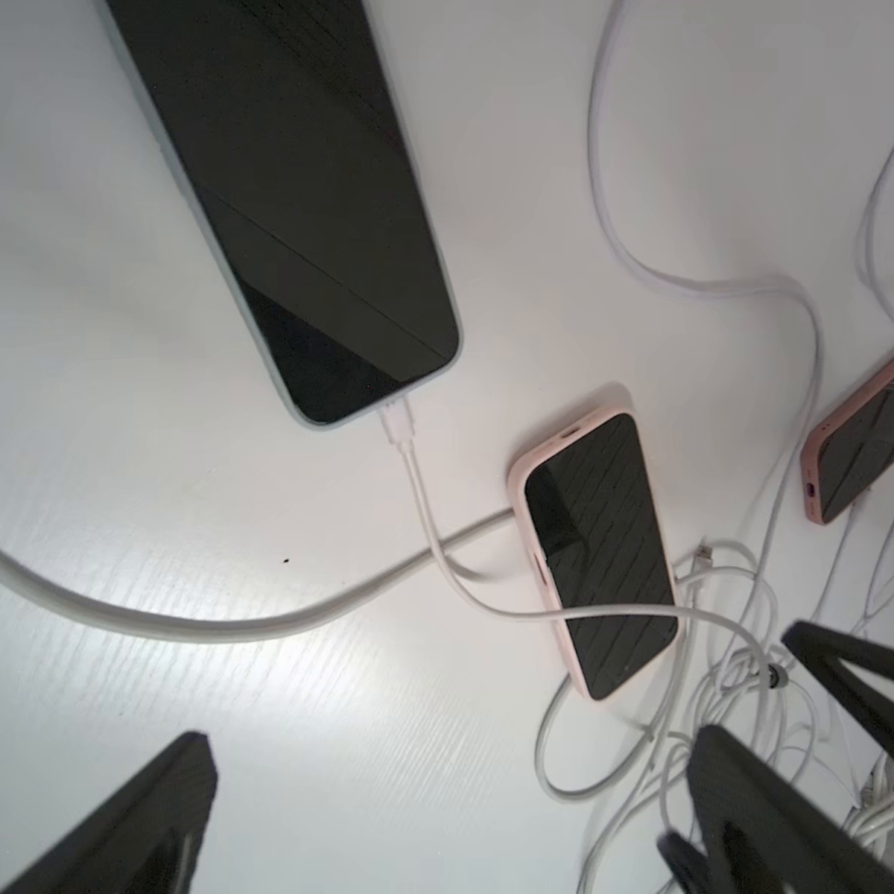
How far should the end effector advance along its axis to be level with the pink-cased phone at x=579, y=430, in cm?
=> 15.8 cm
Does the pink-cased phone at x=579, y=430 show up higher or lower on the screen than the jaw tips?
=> higher
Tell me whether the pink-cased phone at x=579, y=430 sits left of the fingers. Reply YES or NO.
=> NO
